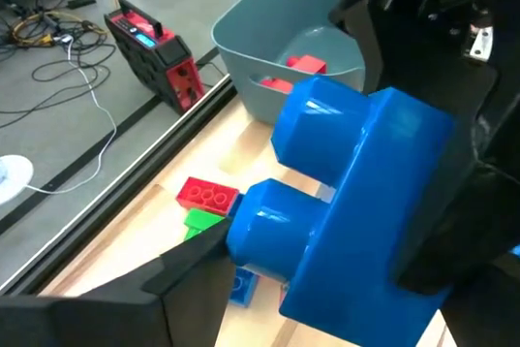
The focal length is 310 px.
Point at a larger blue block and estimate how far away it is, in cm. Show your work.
Location: (361, 141)
Edges: (313, 325), (405, 94)
Apparent size = √((405 − 313)² + (325 − 94)²) = 249 px
Physical size ≈ 6.2 cm
Distance from the camera = focal length × physical size / apparent size = 310 × 6.2 / 249 = 7.7 cm
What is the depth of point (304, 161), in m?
0.077
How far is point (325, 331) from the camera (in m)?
0.082
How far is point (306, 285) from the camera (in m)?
0.079
